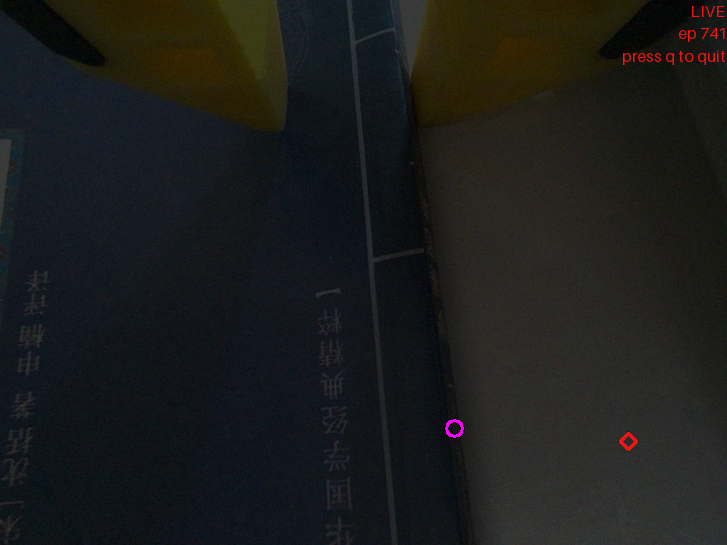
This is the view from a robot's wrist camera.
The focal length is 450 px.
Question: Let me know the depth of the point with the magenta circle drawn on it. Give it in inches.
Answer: 3 inches, roughly.

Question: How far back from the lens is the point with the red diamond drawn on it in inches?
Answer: That's 2 inches.

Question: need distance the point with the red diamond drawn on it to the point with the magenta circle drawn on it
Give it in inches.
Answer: It's about 1 inch.

